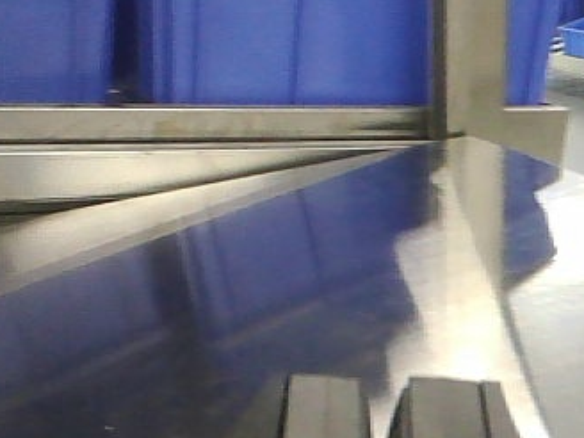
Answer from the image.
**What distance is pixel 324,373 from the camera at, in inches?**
16.5 in

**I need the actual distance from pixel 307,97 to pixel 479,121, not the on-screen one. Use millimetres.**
171 mm

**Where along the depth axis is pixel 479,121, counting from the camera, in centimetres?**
85.4 cm

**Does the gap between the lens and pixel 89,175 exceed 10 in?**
Yes

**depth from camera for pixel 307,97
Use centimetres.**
87.0 cm

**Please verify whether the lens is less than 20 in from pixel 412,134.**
No

